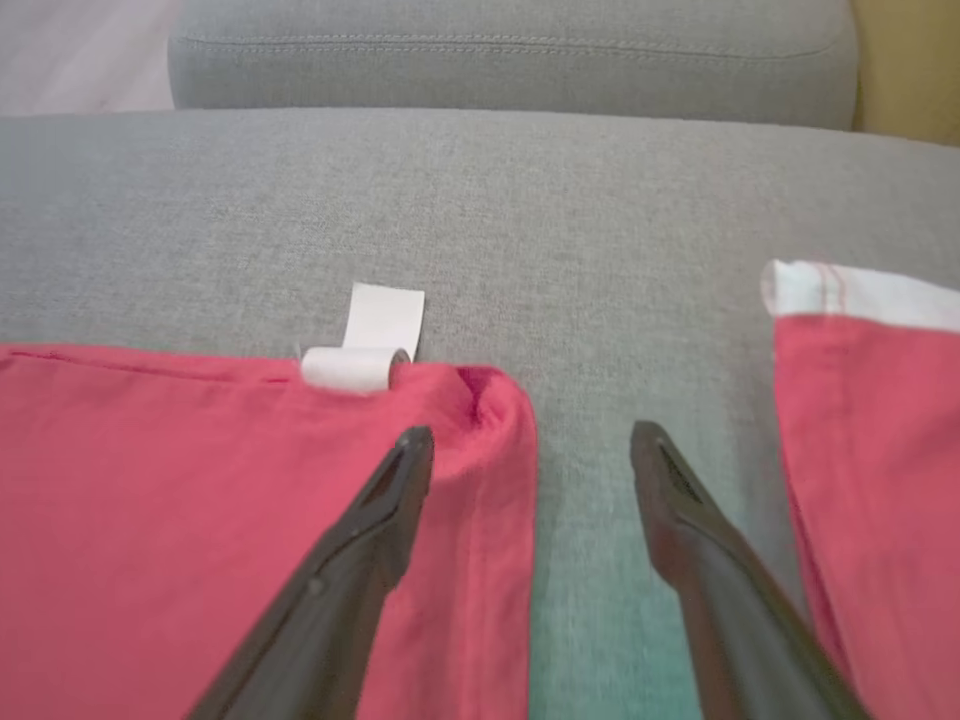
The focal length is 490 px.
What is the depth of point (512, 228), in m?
0.20
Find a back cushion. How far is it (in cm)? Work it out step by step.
Position in the image: (502, 50)
Edge pixels: (168, 65), (856, 65)
Size in pixels = 856 - 168 = 688 px
True size ≈ 51.1 cm
Depth = focal length × true size / size in pixels = 490 × 51.1 / 688 = 36.4 cm
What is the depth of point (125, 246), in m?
0.19
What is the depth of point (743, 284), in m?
0.18
